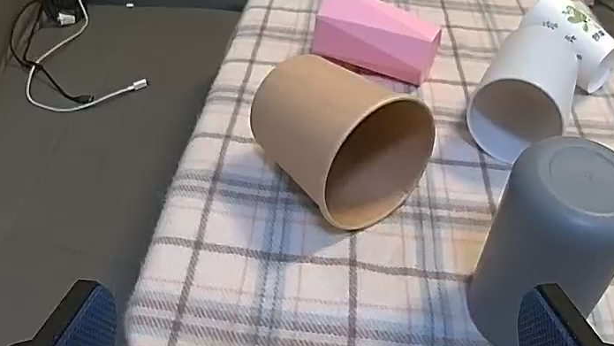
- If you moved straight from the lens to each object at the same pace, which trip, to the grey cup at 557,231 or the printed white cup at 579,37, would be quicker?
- the grey cup
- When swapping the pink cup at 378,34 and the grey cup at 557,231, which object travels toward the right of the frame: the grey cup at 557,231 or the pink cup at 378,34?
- the pink cup
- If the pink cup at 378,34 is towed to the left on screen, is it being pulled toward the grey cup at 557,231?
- no
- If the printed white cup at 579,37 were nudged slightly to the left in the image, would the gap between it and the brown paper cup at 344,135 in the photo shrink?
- yes
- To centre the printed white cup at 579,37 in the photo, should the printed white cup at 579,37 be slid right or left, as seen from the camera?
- left
